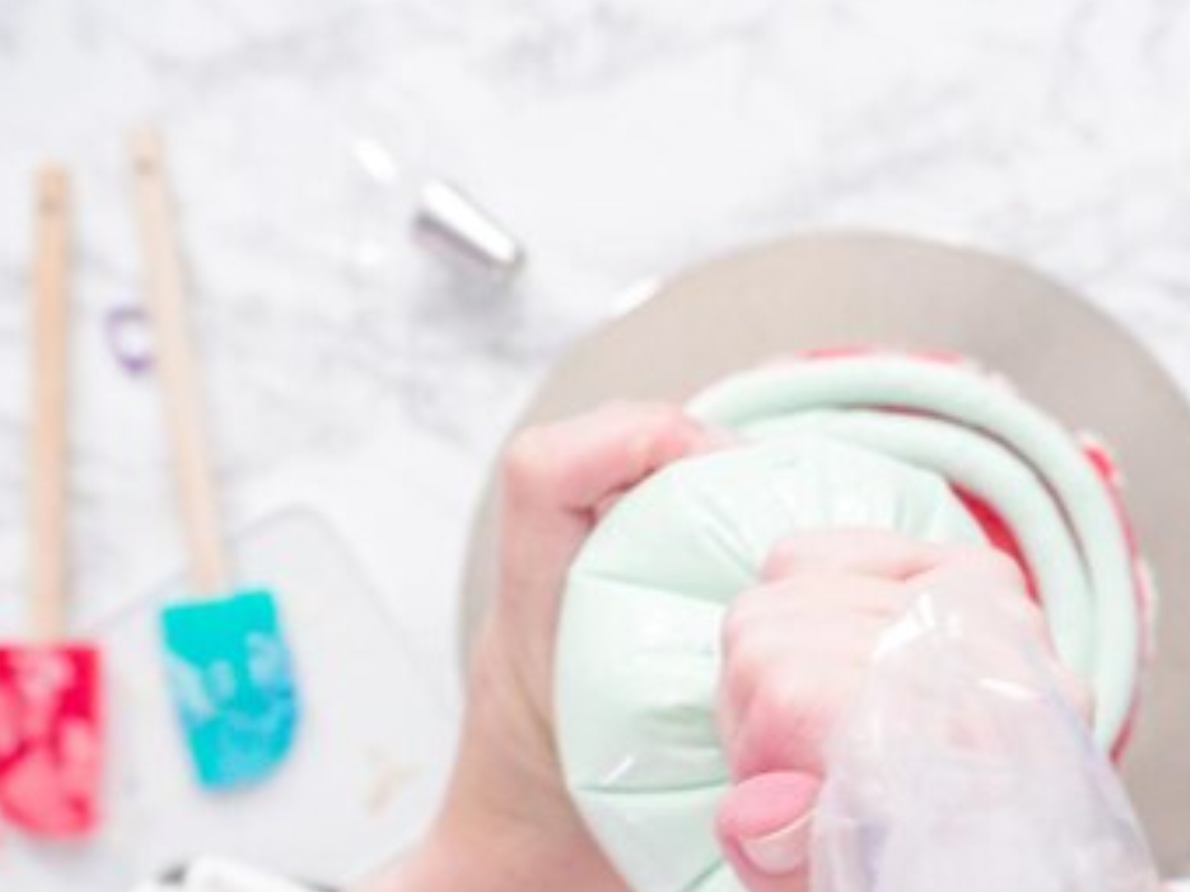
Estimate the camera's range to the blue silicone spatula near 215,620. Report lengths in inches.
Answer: 39.8 in from the camera.
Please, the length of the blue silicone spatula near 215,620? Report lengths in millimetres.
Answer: 253 mm.
